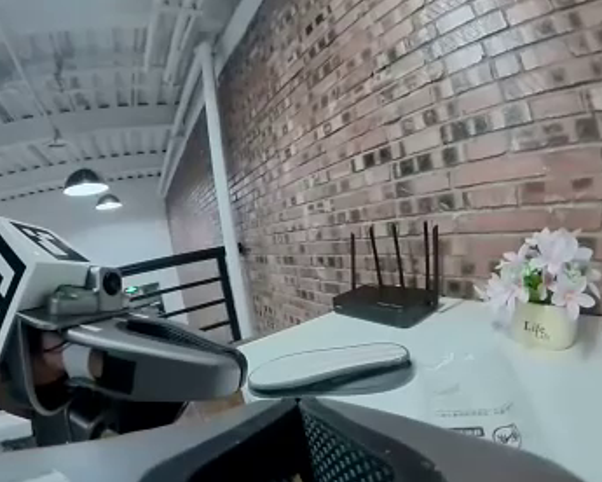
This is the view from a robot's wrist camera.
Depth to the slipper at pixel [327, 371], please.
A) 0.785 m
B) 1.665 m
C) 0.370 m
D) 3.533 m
C
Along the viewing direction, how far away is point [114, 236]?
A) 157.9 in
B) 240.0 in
A
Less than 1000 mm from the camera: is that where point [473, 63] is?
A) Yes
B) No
A
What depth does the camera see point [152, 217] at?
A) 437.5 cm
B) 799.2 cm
A
